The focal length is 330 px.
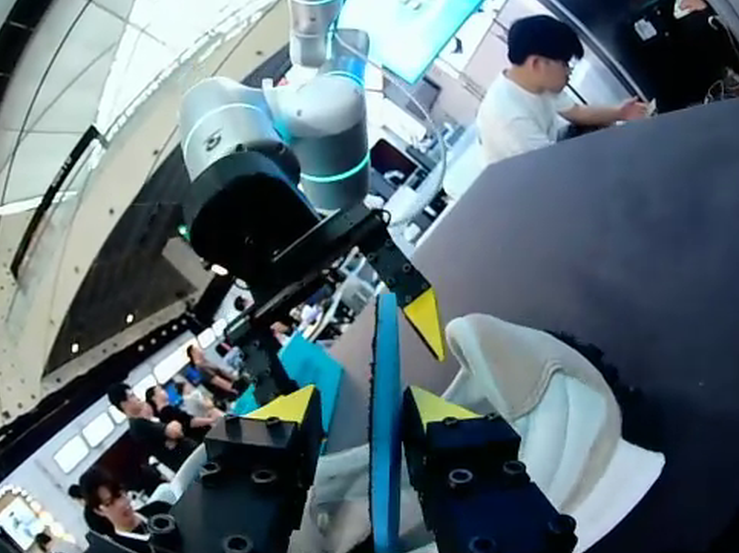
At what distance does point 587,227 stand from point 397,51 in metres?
1.48

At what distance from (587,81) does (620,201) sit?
1664 millimetres

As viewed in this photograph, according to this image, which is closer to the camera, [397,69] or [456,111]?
[397,69]

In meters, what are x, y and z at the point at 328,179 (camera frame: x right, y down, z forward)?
(-0.047, -0.112, 0.363)

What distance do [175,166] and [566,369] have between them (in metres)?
6.74

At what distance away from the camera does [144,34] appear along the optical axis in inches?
127.26

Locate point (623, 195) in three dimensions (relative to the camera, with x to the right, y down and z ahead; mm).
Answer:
(251, -77, 240)

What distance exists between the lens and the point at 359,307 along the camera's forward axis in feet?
8.66

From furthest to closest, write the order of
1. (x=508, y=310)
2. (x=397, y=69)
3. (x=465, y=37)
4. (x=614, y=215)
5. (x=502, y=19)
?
(x=465, y=37)
(x=502, y=19)
(x=397, y=69)
(x=508, y=310)
(x=614, y=215)

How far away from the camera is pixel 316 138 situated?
0.31 meters

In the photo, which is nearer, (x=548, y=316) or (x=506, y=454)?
(x=506, y=454)

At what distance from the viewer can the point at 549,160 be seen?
0.48 meters

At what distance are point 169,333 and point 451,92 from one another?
7433 mm

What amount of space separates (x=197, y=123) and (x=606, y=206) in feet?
1.34

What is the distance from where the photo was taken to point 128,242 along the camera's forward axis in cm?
540.2

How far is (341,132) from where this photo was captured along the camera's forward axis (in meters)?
0.31

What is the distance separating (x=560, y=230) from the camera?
12.65 inches

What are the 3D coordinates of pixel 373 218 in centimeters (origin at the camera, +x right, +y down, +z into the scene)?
(0.2, -3.6, 19.8)

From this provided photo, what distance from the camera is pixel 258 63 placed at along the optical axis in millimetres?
4682

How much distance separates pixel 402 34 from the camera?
124.4 centimetres

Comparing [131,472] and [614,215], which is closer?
[614,215]

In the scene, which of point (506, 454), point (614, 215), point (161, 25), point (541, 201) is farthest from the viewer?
point (161, 25)

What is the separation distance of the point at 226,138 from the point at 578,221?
1.165 ft
